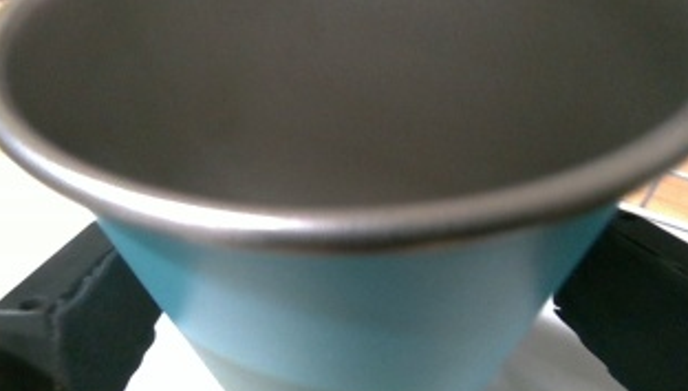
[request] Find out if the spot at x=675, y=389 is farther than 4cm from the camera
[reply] yes
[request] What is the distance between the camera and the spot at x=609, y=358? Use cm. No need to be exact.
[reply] 8
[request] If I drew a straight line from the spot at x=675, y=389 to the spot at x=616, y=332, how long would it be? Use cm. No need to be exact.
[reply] 1
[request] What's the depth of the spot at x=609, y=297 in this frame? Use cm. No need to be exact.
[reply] 8
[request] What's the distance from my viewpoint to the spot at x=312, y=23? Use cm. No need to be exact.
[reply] 9
